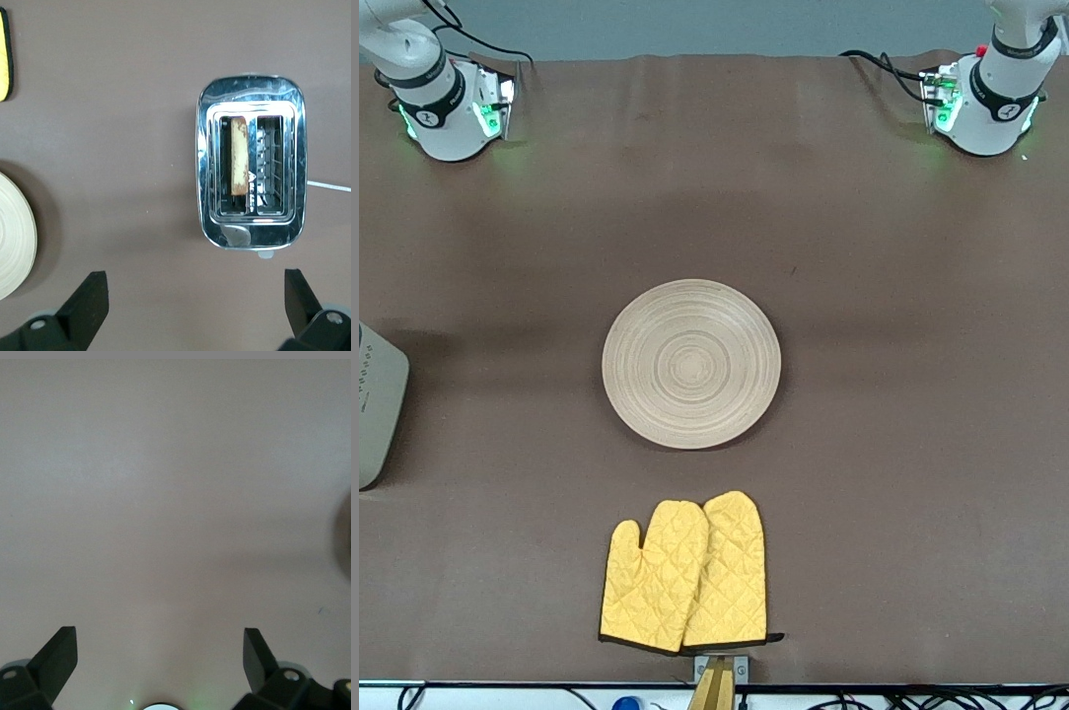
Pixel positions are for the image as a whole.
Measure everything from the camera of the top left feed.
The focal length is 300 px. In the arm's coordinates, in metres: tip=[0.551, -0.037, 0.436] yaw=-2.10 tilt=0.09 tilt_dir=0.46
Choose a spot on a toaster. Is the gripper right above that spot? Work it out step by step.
Toaster: pixel (252, 173)
Where the gripper would land: (220, 195)
Offset right in the image ≈ 0.045 m
Offset up in the image ≈ 0.031 m
Image right, in the arm's axes = (cos(yaw), sin(yaw)) = (cos(-2.10), sin(-2.10)) = (-0.505, -0.863)
Image up, in the arm's axes = (-sin(yaw), cos(yaw)) = (0.863, -0.505)
Move = offset right × image right + offset up × image up = 0.045 × (-0.505, -0.863) + 0.031 × (0.863, -0.505) = (0.004, -0.054) m
Target = tip + move = (0.551, -0.037) + (0.004, -0.054) = (0.555, -0.091) m
Length of the move = √(0.004² + (-0.054)²) = 0.054 m
Lined up (within 0.02 m)? 0.054 ≥ 0.02, so no
